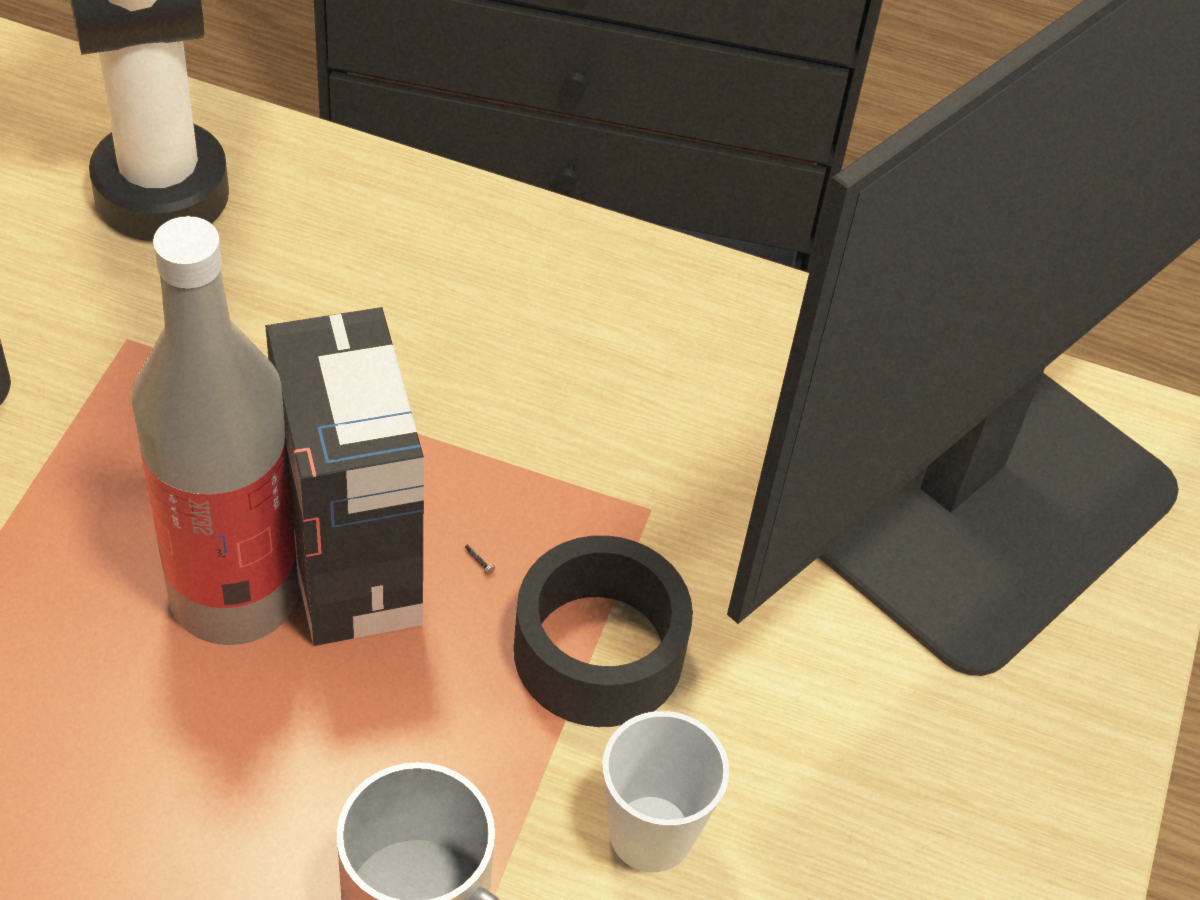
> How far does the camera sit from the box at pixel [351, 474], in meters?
1.01
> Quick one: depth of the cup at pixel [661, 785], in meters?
1.08
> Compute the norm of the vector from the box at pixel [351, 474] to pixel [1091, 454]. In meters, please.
0.50
